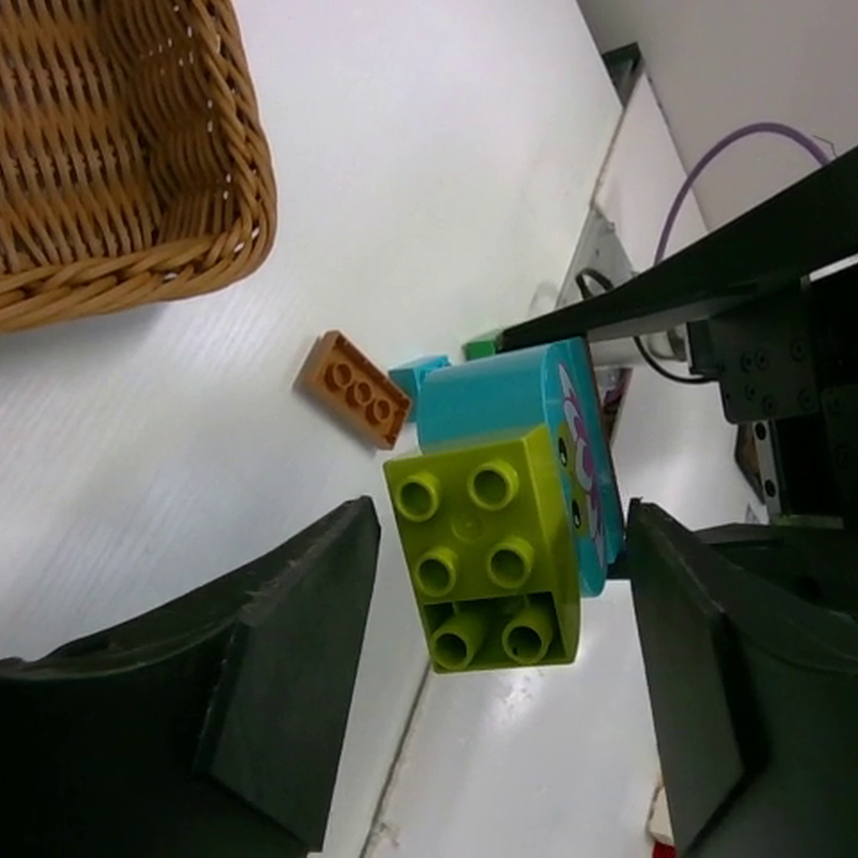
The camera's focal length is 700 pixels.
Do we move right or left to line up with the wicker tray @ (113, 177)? It's left for the wicker tray @ (113, 177).
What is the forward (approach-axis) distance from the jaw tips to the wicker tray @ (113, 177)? About 157 mm, forward only.
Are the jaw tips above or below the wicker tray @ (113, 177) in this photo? The jaw tips appear below the wicker tray @ (113, 177) in the photo.
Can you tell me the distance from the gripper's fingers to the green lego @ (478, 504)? 15 mm in a straight line.
